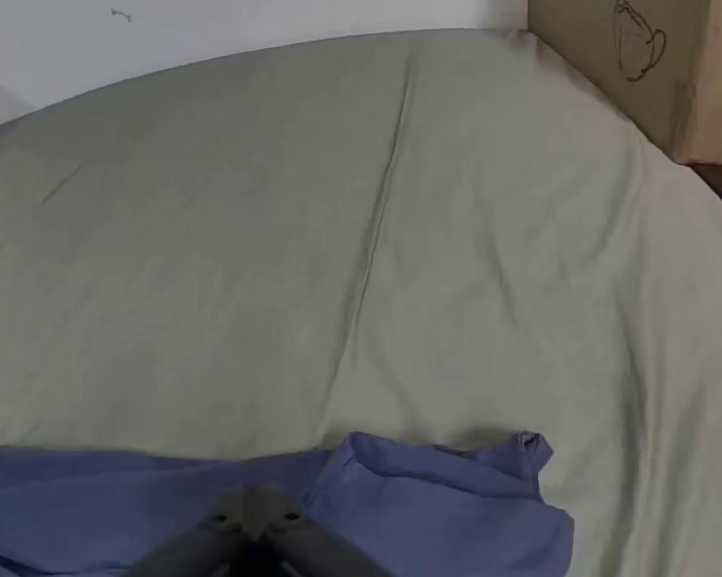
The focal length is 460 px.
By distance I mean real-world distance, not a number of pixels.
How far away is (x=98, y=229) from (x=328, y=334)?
1.084ft

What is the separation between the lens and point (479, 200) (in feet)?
1.50

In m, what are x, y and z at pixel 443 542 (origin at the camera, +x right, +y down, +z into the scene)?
(0.047, 0.124, 0.205)

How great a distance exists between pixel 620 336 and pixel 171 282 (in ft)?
1.29

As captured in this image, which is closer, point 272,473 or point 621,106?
point 272,473

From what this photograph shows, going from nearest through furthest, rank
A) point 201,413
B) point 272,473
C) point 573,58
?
point 272,473 < point 201,413 < point 573,58

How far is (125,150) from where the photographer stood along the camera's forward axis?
627 millimetres

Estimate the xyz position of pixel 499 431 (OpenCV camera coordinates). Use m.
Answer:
(0.094, 0.091, 0.285)

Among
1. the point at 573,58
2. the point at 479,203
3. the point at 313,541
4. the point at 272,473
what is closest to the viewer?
the point at 313,541

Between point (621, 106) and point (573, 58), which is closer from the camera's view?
point (621, 106)

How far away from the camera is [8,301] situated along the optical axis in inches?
15.62

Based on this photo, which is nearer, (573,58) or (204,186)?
(204,186)

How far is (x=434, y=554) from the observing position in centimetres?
20.0

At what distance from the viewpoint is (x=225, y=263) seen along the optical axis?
410 mm

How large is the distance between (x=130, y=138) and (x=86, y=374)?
491 mm

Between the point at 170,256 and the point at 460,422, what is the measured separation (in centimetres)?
31.3

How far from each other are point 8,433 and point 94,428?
0.290 ft

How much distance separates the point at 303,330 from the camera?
34.9 centimetres

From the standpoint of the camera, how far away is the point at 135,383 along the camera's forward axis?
1.044ft

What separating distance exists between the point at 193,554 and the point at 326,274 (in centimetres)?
32.7

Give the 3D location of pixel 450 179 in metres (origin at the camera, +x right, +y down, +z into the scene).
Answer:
(0.100, -0.116, 0.485)

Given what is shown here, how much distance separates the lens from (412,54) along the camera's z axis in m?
0.80

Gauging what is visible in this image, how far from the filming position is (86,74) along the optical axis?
914mm
